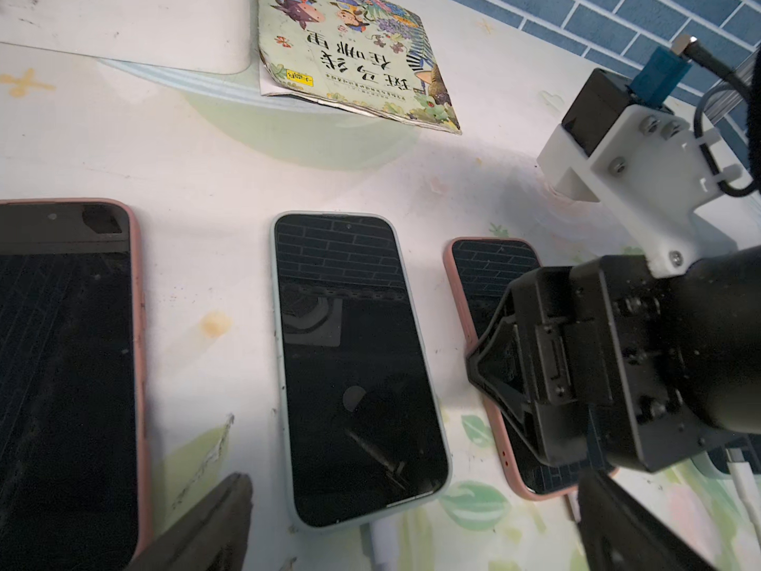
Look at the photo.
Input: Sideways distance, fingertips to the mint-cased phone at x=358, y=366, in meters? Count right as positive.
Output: -0.027
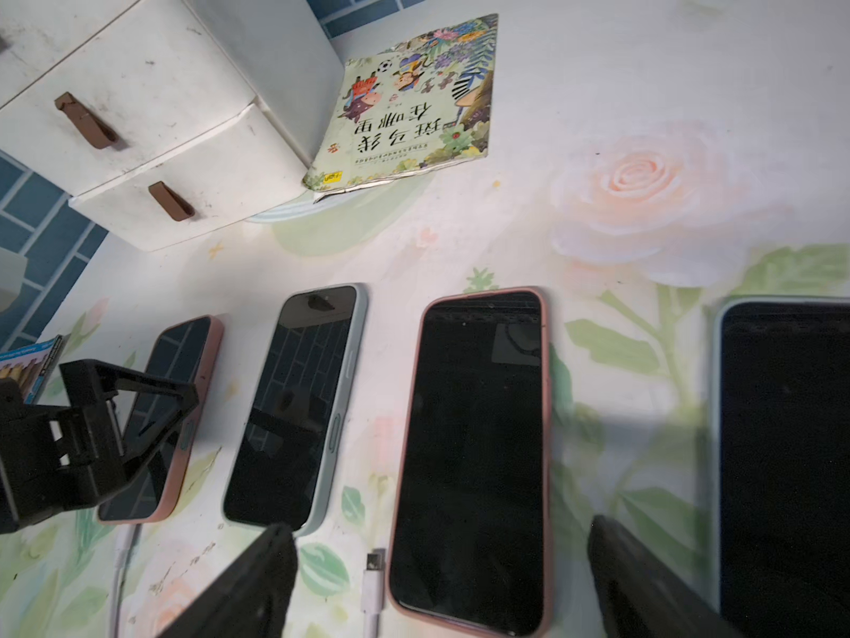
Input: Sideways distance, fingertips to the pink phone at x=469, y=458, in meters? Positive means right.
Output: 0.017
